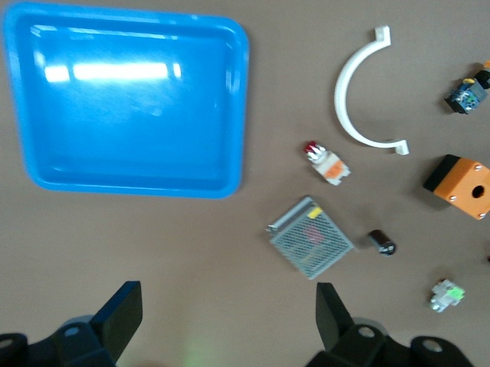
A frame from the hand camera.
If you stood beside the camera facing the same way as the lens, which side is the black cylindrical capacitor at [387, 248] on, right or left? right
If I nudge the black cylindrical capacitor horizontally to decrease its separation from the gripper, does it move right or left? left
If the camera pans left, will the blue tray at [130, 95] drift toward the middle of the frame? yes
